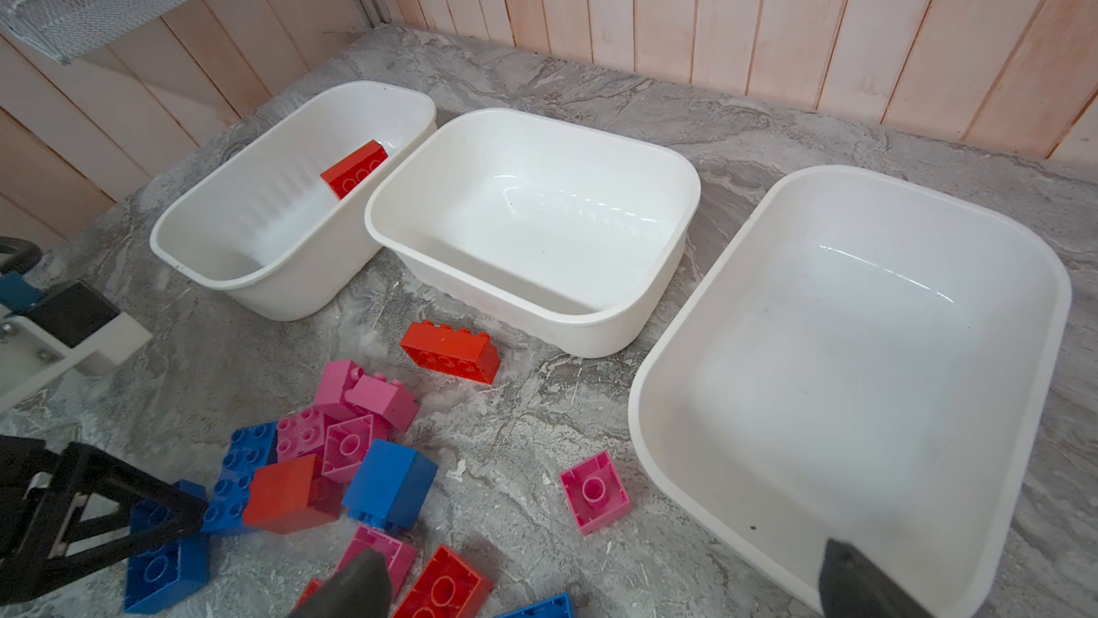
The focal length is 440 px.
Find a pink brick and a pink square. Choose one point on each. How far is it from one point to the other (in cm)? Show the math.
Pink brick: pixel (351, 436), depth: about 29.0 cm
Pink square: pixel (599, 501), depth: about 24.7 cm
Offset in the image plane: about 16.5 cm
Depth offset = 29.0 - 24.7 = 4.3 cm
Straight-line distance = sqrt(offset in the image plane^2 + depth offset^2) = sqrt(16.5^2 + 4.3^2) = 17.1 cm
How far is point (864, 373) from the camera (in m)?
0.284
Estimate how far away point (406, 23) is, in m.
0.731
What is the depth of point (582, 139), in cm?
36.6
